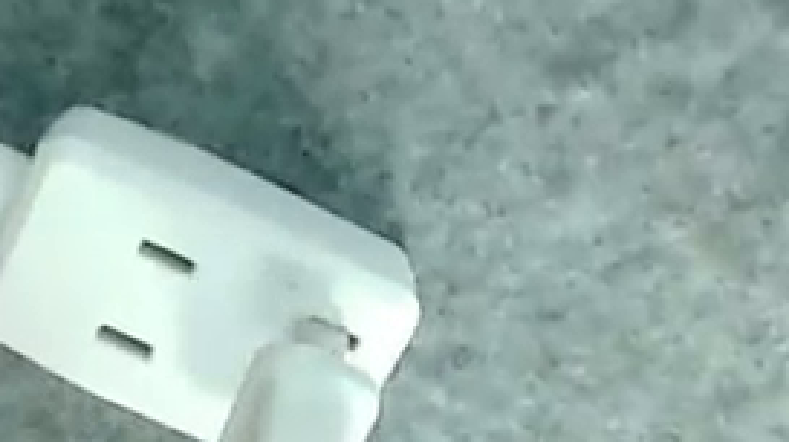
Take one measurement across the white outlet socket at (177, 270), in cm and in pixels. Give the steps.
Real span ≈ 3.2 cm
Endpoints: (116, 402), (227, 163)
Span in the image = √((227 - 116)² + (402 - 163)²) = 264 px
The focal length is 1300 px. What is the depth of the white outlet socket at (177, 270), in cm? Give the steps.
Distance = focal length · real span / span in the image = 1300 · 3.2 / 264 = 15.8 cm
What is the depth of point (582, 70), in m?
0.15
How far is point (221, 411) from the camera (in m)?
0.16
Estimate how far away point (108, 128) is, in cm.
14.6
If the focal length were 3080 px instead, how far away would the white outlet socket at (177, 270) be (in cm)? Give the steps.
Distance = focal length · real span / span in the image = 3080 · 3.2 / 264 = 37.3 cm
